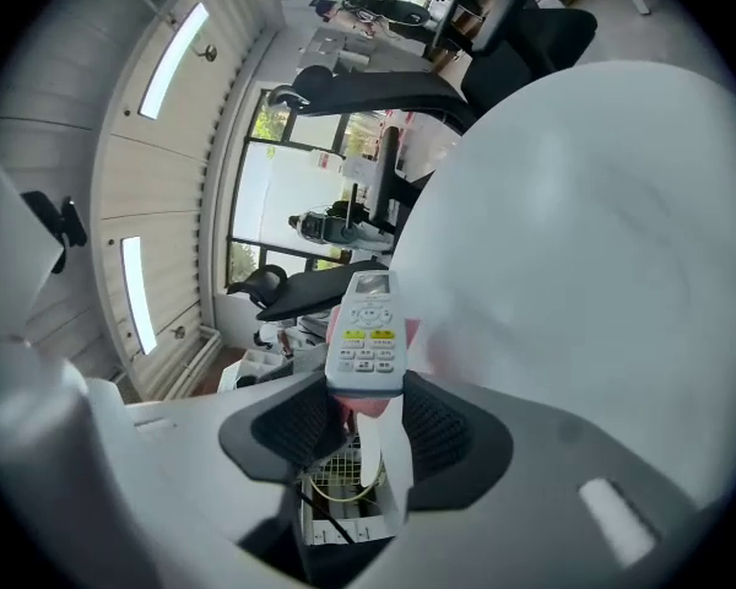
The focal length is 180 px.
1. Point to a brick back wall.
Not in the image.
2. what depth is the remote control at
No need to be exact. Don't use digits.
One hundred twelve millimetres.
